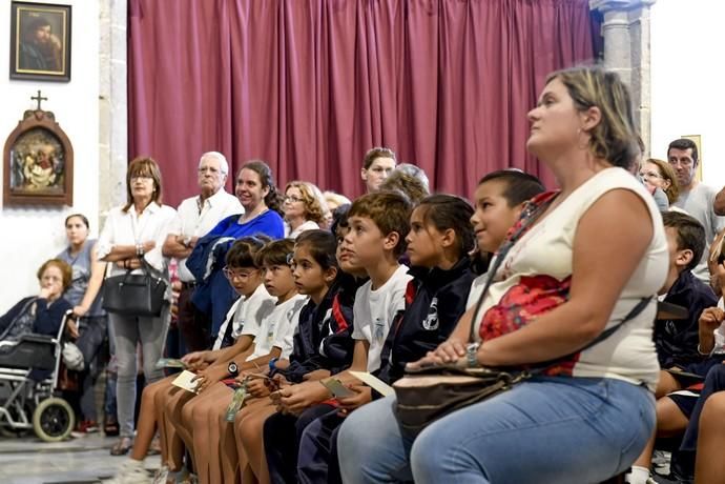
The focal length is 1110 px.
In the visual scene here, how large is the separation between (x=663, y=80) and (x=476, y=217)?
6.20 metres

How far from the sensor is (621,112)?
2324mm

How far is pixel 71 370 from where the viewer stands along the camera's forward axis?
23.4ft

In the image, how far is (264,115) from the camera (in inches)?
317

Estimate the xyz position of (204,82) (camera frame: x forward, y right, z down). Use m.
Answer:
(7.86, -1.12, -1.13)

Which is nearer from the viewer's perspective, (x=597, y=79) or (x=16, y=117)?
(x=597, y=79)

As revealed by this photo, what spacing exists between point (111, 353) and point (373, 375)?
171 inches

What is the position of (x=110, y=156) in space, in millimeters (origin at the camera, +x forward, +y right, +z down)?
(7520, -1703, -579)

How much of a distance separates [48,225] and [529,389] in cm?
579

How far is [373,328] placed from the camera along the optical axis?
3.48 meters

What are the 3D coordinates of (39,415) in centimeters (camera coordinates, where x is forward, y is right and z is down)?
(679, -197, 106)

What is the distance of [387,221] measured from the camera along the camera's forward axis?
140 inches

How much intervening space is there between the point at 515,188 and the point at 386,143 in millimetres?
5505

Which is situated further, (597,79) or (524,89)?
(524,89)

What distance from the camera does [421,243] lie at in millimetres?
3135

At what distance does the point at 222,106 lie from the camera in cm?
786

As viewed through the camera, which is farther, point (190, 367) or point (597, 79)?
point (190, 367)

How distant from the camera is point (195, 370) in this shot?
16.1 feet

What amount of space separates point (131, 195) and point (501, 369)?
14.2 ft

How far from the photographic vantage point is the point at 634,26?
8.52 meters

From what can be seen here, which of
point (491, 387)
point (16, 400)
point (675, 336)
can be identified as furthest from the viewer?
point (16, 400)

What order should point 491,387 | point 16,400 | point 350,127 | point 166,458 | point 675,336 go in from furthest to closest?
point 350,127 > point 16,400 > point 166,458 > point 675,336 > point 491,387

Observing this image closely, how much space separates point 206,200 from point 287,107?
2099mm
